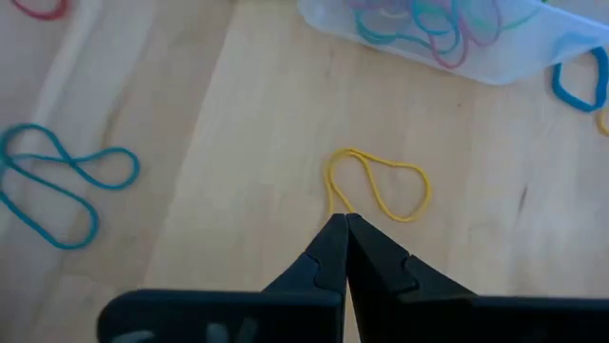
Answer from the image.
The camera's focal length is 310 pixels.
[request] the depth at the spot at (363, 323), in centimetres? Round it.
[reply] 8 centimetres
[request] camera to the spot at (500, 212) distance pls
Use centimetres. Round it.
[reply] 22 centimetres
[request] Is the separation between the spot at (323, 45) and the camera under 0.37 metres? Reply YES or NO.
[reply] YES
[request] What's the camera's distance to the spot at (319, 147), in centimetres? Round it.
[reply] 21 centimetres
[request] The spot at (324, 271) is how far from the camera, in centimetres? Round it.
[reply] 7 centimetres
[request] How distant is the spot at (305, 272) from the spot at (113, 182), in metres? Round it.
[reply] 0.17 metres
